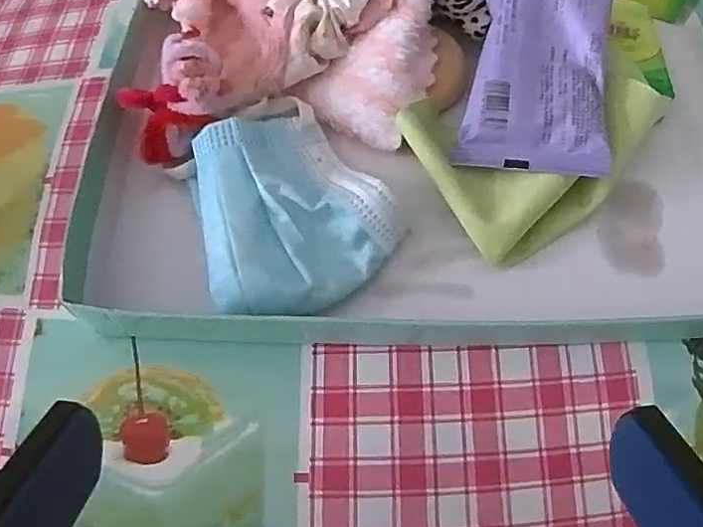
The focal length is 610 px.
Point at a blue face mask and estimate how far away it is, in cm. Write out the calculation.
Location: (290, 224)
Edges: (200, 223), (391, 192)
Apparent span = √((391 - 200)² + (223 - 192)²) = 193 px
Actual span ≈ 7.0 cm
Depth = focal length · actual span / apparent span = 610 · 7.0 / 193 = 22.1 cm
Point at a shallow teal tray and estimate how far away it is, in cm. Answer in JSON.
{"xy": [439, 331], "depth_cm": 20.8}
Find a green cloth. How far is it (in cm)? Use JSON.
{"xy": [499, 194], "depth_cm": 22.6}
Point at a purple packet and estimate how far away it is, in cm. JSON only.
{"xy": [539, 65], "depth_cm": 22.9}
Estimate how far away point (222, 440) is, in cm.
20.4
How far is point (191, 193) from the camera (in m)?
0.249
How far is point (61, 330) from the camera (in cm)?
22.6
